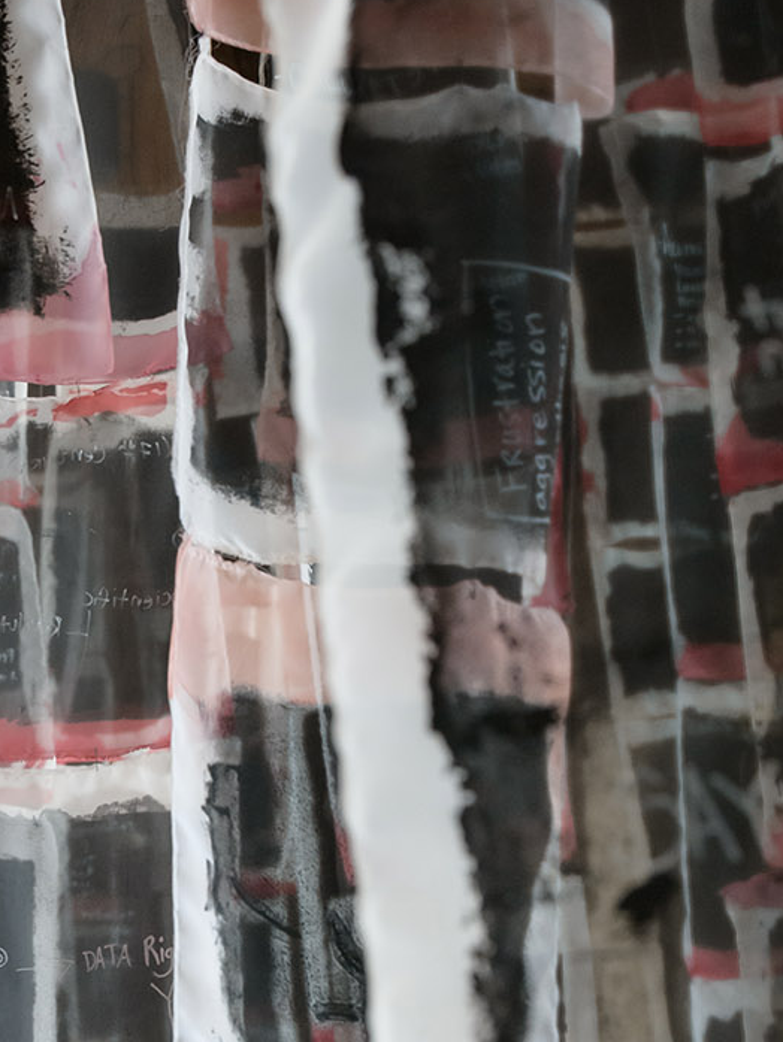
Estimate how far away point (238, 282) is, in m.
0.787
